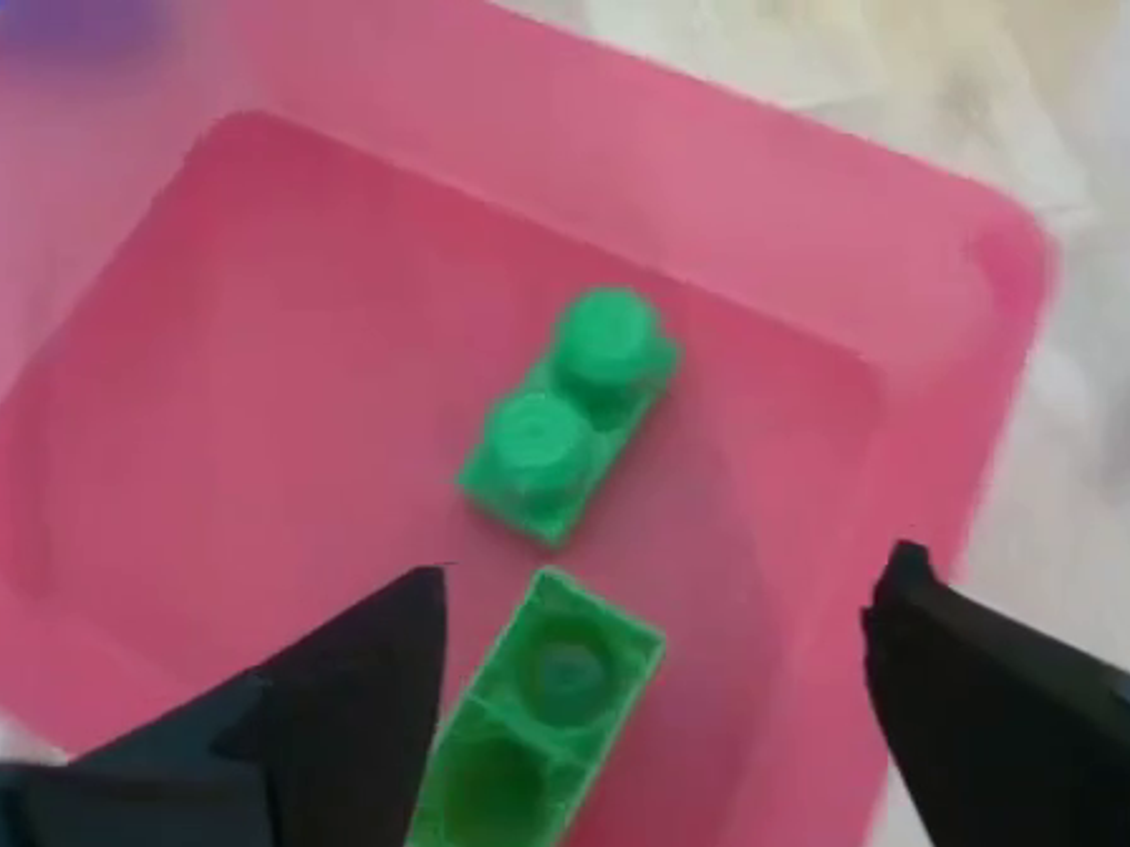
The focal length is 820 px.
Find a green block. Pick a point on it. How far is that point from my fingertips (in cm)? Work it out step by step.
Where the fingertips would meet: at (648, 597), depth ≈ 10.9 cm
Green block: at (528, 734), depth ≈ 16.7 cm
Ahead = object depth - fingertip depth = 16.7 - 10.9 = 5.8 cm
Right of the fingertips ≈ -1.9 cm
Down from the fingertips ≈ 3.8 cm
Straight-line distance = √(ahead² + right² + down²) = √(5.8² + (-1.9)² + 3.8²) = 7.2 cm
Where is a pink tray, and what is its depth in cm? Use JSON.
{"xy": [165, 298], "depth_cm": 24.5}
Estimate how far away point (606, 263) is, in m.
0.25
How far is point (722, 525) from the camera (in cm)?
22.1
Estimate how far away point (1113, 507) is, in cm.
22.1
